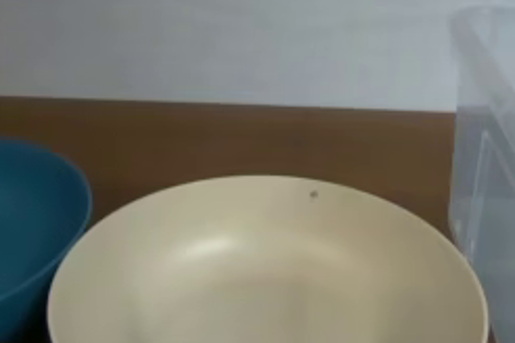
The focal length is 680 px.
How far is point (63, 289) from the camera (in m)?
0.312
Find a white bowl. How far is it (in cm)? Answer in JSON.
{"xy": [269, 306], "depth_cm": 37.5}
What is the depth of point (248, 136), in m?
0.569
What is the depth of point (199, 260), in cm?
39.4
